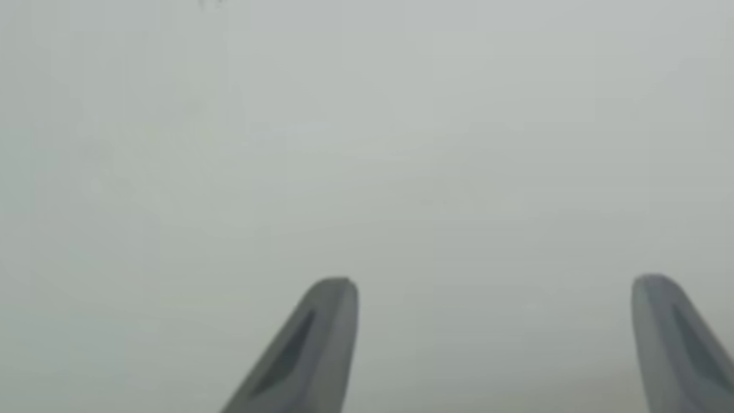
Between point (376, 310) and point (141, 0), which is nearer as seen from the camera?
point (141, 0)

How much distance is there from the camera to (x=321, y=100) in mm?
539

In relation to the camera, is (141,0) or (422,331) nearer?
(141,0)

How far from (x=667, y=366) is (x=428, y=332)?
533mm

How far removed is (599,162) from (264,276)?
0.951ft

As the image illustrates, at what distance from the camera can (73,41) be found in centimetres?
52.5

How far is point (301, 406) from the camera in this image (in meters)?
0.081

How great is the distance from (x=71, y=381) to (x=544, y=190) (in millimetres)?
414

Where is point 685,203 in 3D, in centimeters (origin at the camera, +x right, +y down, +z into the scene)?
(28.0, -0.4, 57.3)

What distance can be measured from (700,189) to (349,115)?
0.309 metres

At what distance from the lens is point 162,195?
560mm

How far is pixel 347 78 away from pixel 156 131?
14.1 cm

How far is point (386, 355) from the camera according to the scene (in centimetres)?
60.9

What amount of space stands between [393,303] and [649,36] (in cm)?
30.5

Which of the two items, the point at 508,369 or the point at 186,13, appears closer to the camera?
the point at 186,13

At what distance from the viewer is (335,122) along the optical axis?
54.4cm

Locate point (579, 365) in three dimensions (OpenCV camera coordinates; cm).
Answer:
(19.8, 15.0, 62.0)

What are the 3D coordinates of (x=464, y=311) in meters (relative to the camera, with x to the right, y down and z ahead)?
(0.085, 0.092, 0.599)

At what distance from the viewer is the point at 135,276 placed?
58.0 centimetres

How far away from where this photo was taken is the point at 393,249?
578mm

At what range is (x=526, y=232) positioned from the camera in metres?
0.577
